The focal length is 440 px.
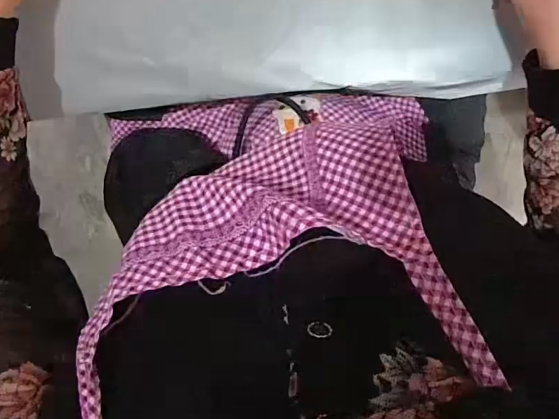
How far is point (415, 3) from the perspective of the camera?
33.0 centimetres

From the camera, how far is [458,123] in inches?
18.11

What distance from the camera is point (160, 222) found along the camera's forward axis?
0.840 ft

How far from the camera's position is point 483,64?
0.369 m

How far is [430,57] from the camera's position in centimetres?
36.2

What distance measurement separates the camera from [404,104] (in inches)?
16.14

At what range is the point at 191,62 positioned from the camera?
1.178 feet
